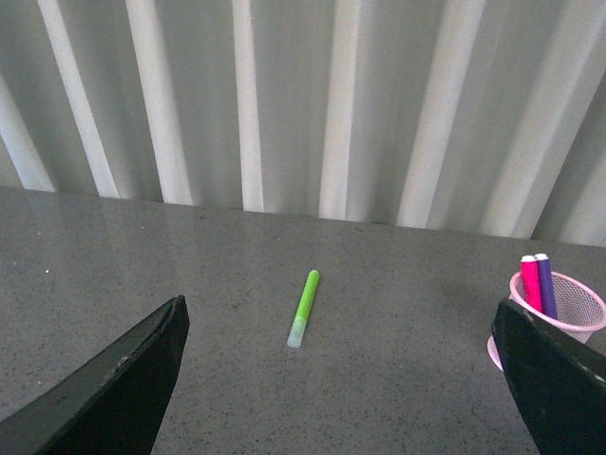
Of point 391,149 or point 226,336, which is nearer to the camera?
point 226,336

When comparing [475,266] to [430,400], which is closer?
[430,400]

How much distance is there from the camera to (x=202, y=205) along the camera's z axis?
2.435ft

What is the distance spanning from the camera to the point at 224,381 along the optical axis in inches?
15.47

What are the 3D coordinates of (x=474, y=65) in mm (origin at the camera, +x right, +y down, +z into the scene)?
(240, -227, 530)

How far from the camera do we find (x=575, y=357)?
74 millimetres

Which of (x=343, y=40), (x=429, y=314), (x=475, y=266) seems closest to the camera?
(x=429, y=314)

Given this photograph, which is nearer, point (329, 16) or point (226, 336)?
point (226, 336)

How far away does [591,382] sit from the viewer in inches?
2.72

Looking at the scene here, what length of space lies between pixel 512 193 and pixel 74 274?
2.292 ft

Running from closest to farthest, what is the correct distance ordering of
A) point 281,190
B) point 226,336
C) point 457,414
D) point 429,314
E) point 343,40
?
point 457,414 → point 226,336 → point 429,314 → point 343,40 → point 281,190

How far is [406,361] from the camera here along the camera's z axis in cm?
42.5

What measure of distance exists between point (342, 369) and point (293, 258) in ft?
0.704

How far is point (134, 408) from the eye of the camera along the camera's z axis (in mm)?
74

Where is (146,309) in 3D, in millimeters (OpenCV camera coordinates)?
(-199, 104, 480)

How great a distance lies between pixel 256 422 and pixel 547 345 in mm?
334

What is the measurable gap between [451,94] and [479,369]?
37.4 centimetres

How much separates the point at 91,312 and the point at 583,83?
0.726 m

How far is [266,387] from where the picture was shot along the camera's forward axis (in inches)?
15.32

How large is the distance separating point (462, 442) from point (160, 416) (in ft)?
1.160

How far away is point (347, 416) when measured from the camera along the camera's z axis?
364mm

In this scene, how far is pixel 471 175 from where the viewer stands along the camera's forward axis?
66.2 centimetres

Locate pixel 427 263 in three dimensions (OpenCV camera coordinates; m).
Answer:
(0.195, 0.056, 0.590)
